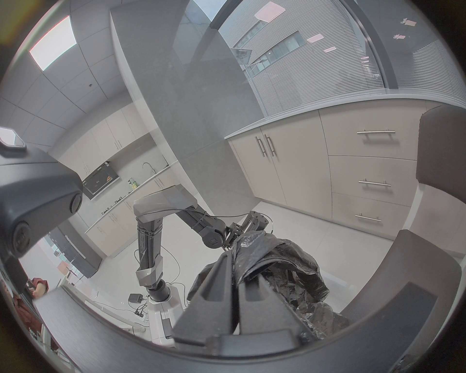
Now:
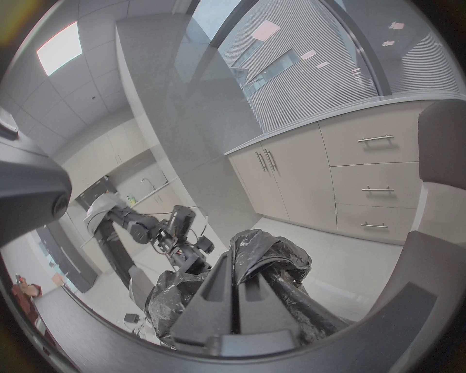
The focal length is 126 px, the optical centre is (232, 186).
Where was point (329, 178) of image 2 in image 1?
[327, 167]
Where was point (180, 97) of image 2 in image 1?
[179, 80]
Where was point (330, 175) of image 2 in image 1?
[328, 164]
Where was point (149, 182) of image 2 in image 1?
[150, 166]
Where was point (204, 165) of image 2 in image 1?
[203, 149]
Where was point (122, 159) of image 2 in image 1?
[122, 144]
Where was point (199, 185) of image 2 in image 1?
[199, 169]
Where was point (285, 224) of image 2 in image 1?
[282, 208]
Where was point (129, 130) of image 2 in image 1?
[128, 114]
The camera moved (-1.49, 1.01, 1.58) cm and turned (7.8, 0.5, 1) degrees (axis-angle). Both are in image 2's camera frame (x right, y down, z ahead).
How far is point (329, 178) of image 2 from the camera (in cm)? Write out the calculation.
Same point in image 1: (327, 167)
Lens distortion: too large to triangulate
Depth by eye ~ 53.9 cm
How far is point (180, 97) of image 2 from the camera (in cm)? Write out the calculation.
Same point in image 1: (179, 80)
Lens distortion: too large to triangulate
Depth by eye ~ 87.0 cm
